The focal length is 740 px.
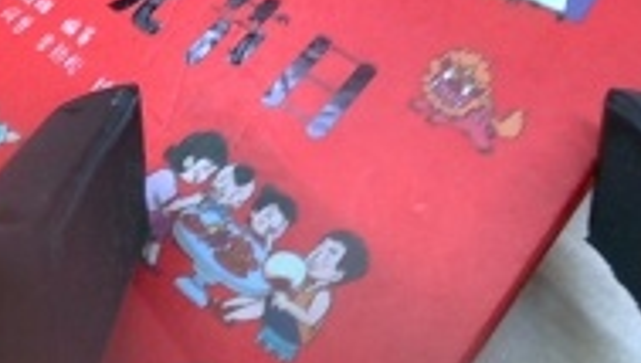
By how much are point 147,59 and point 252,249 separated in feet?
0.124

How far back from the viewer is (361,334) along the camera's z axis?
9.1cm

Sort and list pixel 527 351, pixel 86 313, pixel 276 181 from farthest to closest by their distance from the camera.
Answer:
1. pixel 527 351
2. pixel 276 181
3. pixel 86 313

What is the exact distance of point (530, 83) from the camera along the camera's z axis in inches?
3.99

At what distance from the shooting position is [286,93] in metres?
0.106

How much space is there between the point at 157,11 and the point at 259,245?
47 millimetres

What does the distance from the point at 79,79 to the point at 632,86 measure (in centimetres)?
8.1

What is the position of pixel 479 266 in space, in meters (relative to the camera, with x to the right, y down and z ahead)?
(0.019, 0.010, 0.093)

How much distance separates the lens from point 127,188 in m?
0.088

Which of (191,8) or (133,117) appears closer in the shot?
(133,117)

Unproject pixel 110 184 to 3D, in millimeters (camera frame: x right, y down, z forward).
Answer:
(-23, 0, 82)

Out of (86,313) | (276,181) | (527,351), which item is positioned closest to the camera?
(86,313)

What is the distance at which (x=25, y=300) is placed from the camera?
67mm

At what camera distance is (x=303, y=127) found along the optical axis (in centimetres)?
10.2

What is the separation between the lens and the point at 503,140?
9.8 centimetres

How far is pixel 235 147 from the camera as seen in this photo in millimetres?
102

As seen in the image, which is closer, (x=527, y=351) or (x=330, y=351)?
(x=330, y=351)

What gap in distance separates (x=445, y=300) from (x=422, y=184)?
0.050 feet

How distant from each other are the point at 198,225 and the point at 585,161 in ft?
0.167

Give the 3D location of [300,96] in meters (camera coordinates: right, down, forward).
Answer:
(-0.003, -0.012, 0.105)

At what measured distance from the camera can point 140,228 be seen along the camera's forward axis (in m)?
0.094
